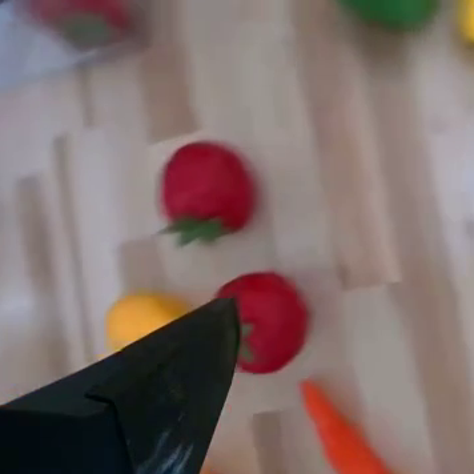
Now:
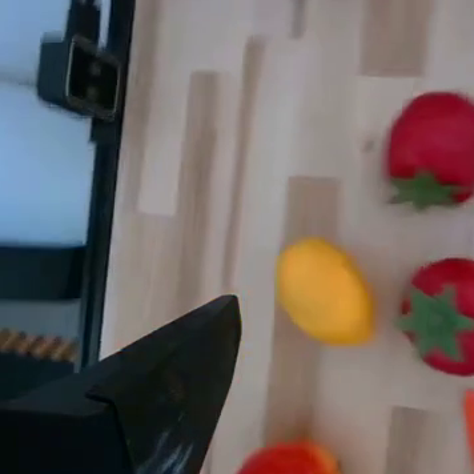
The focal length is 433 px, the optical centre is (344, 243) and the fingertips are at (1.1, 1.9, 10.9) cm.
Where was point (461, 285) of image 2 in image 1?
[239, 297]
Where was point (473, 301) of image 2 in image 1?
[249, 307]
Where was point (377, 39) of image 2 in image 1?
[155, 110]
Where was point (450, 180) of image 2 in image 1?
[209, 214]
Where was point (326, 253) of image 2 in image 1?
[139, 302]
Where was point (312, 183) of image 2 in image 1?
[135, 244]
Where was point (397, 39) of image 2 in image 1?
[171, 106]
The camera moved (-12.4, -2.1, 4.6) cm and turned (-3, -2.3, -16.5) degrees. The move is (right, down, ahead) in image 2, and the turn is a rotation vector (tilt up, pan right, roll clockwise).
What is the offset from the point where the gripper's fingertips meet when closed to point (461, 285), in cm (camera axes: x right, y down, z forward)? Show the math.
Same point in image 1: (239, 297)
Lens distortion: small
With the camera's turn undone = (239, 297) rotated by (3, 2.3, 16.5) degrees = (250, 245)
Disparity in x = 250 − 461 = -211 px
Pixels from centre = 250 − 344 = -94 px
Depth = (focal length × move right − pixels from centre × move ahead) ÷ disparity = (433 × (-12.4) − (-94) × 4.6) ÷ (-211) = (-5369.2 − (-432.4)) ÷ (-211) = -4936.8 ÷ (-211) = 23.4 cm
Right of the camera = (x − centre x) × depth ÷ focal length = (461 − 344) × 23.4 ÷ 433 = 6.3 cm
Down from the camera = (y − centre y) × depth ÷ focal length = (285 − 243) × 23.4 ÷ 433 = 2.3 cm
From the fingertips = (right, down, depth) − fingertips = (6.3, 2.3, 23.4) − (1.1, 1.9, 10.9) = (5.2, 0.4, 12.5) cm
Between the fingers? no
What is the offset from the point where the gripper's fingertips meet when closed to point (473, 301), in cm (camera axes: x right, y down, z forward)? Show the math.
Same point in image 1: (249, 307)
Lens distortion: small
With the camera's turn undone = (249, 307) rotated by (3, 2.3, 16.5) degrees = (256, 257)
Disparity in x = 256 − 473 = -217 px
Pixels from centre = 256 − 344 = -88 px
Depth = (focal length × move right − pixels from centre × move ahead) ÷ disparity = (433 × (-12.4) − (-88) × 4.6) ÷ (-217) = (-5369.2 − (-404.8)) ÷ (-217) = -4964.4 ÷ (-217) = 22.9 cm
Right of the camera = (x − centre x) × depth ÷ focal length = (473 − 344) × 22.9 ÷ 433 = 6.8 cm
Down from the camera = (y − centre y) × depth ÷ focal length = (301 − 243) × 22.9 ÷ 433 = 3.1 cm
From the fingertips = (right, down, depth) − fingertips = (6.8, 3.1, 22.9) − (1.1, 1.9, 10.9) = (5.7, 1.2, 12.0) cm
Between the fingers? no
